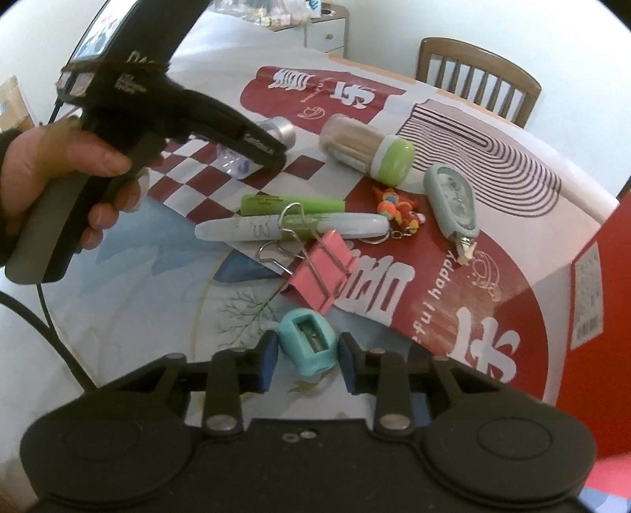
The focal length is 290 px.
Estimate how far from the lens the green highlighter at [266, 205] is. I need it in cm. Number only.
21.9
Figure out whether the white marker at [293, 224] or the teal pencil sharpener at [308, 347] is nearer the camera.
teal pencil sharpener
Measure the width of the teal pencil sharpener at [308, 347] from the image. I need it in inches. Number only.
0.9
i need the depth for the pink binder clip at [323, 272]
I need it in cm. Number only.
18.4
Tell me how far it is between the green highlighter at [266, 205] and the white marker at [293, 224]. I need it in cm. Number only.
3.2
